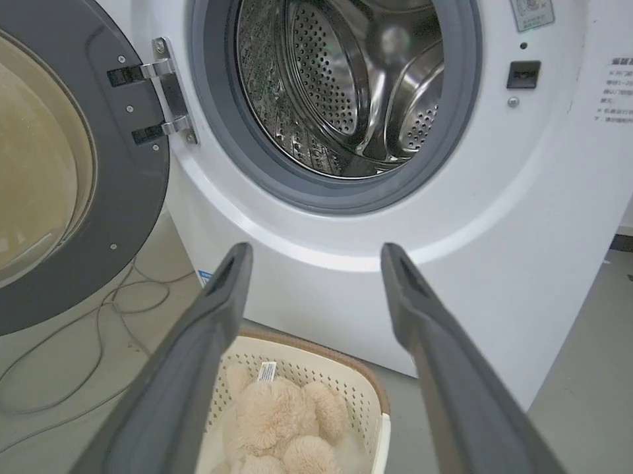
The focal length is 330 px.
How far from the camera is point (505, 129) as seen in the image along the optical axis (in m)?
0.29

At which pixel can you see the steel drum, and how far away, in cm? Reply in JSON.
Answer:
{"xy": [338, 86], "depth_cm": 70.6}

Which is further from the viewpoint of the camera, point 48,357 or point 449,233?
point 48,357

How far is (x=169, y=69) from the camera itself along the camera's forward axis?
0.41 m

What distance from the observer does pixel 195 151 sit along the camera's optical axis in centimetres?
48.5

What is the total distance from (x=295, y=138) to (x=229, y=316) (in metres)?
0.69

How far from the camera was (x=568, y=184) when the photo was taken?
278mm

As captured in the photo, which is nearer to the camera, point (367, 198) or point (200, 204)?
point (367, 198)

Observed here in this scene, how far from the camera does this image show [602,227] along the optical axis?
0.932 ft

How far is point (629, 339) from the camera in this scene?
0.57 metres

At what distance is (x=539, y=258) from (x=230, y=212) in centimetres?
40.7

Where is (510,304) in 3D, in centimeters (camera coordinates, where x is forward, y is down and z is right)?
(37.0, 7.7, 21.9)

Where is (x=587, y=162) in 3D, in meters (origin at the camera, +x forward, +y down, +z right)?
(0.262, -0.061, 0.221)

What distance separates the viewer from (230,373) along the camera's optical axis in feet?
1.55

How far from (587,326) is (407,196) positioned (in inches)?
20.08

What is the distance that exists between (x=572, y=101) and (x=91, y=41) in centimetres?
46.9

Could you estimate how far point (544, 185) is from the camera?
0.941ft

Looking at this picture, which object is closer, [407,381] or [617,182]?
[617,182]
